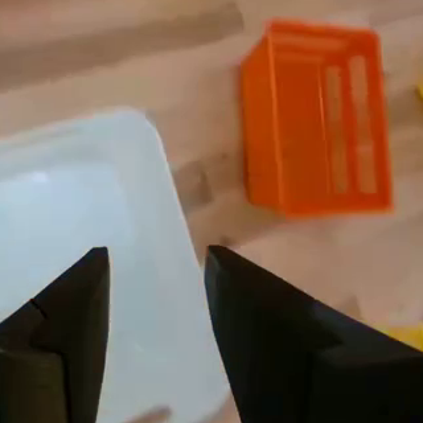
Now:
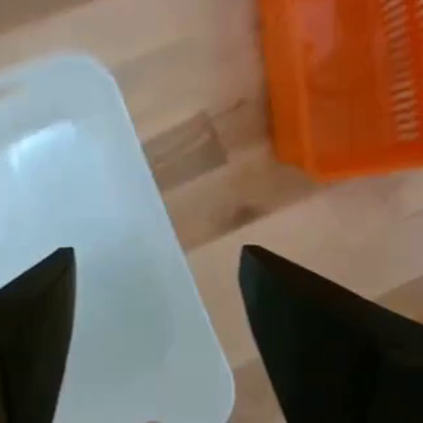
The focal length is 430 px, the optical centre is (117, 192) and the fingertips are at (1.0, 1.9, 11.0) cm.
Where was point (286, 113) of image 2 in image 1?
[264, 164]
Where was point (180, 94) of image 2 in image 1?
[180, 145]
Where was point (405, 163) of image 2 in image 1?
[345, 209]
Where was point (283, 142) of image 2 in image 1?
[256, 187]
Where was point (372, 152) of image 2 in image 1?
[318, 200]
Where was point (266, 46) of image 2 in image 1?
[246, 114]
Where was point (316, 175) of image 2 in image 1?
[284, 213]
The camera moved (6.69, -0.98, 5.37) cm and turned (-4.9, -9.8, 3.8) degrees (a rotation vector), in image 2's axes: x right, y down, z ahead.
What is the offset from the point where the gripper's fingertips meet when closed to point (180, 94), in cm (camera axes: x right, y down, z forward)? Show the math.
In image 1: (180, 145)
Lens distortion: small
Without the rotation = (180, 145) rotated by (4.9, 9.8, -3.8) degrees = (255, 98)
Disparity in x = 255 - 180 = 75 px
Pixels from centre = 255 - 117 = 138 px
Depth = (focal length * move right - pixels from centre * move ahead) / disparity = (430 * 6.69 - 138 * 5.37) / 75 = (2876.7 - 741.06) / 75 = 2135.64 / 75 = 28.5 cm
Right of the camera = (x - centre x) * depth / focal length = (180 - 117) * 28.5 / 430 = 4.2 cm
Down from the camera = (y - centre y) * depth / focal length = (94 - 192) * 28.5 / 430 = -6.5 cm
From the fingertips = (right, down, depth) - fingertips = (4.2, -6.5, 28.5) - (1.0, 1.9, 11.0) = (3.2, -8.4, 17.5) cm
Between the fingers? no
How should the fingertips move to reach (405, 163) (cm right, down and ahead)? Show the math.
In image 1: (345, 209)
Lens distortion: small
Without the rotation = (345, 209) rotated by (4.9, 9.8, -3.8) degrees = (450, 152)
Disparity in x = 450 - 405 = 45 px
Pixels from centre = 450 - 117 = 333 px
Depth = (focal length * move right - pixels from centre * move ahead) / disparity = (430 * 6.69 - 333 * 5.37) / 45 = (2876.7 - 1788.21) / 45 = 1088.49 / 45 = 24.2 cm
Right of the camera: about 16.4 cm
Down from the camera: about -1.7 cm
From the fingertips = (right, down, depth) - fingertips = (16.4, -1.7, 24.2) - (1.0, 1.9, 11.0) = (15.4, -3.6, 13.2) cm
Between the fingers? no
